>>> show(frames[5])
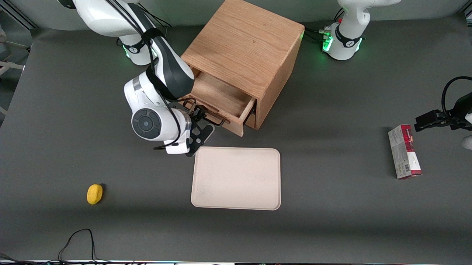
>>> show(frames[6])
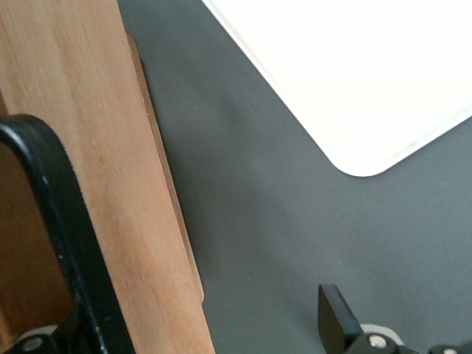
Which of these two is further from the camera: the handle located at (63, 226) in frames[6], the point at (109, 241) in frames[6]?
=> point at (109, 241) in frames[6]
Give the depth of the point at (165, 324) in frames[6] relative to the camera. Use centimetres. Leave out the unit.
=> 20.1
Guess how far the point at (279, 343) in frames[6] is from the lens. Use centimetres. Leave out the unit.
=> 44.9
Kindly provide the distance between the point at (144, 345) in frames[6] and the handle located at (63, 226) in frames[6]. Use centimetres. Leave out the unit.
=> 10.7
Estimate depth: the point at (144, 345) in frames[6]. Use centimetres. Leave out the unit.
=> 17.9
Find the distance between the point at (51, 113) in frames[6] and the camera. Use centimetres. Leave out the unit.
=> 15.6
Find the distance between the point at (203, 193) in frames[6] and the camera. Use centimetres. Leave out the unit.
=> 41.9
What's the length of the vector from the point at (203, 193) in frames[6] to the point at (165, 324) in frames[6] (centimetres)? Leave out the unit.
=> 22.8
